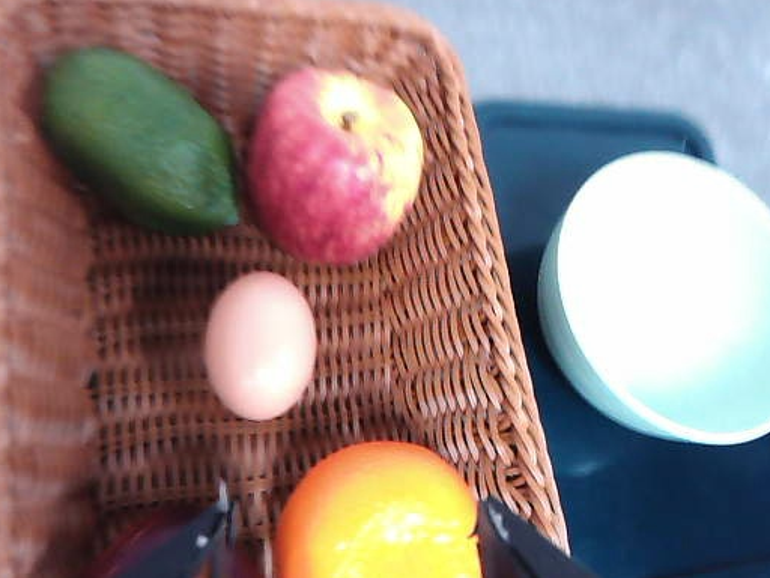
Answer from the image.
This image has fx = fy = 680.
Scanning the photo from top to bottom, do you reach the egg located at 259,337 before the red-yellow apple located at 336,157?
No.
Reading this image like a line of Arabic text, which would you reach first, the red-yellow apple or the green avocado?
The red-yellow apple.
For someone facing the camera, would it be right to tell them the green avocado is on their right compared to the egg located at 259,337?
Yes.
In a right-to-left scan of the image, is the wicker basket located at 95,423 met before or after the midpoint?
After.
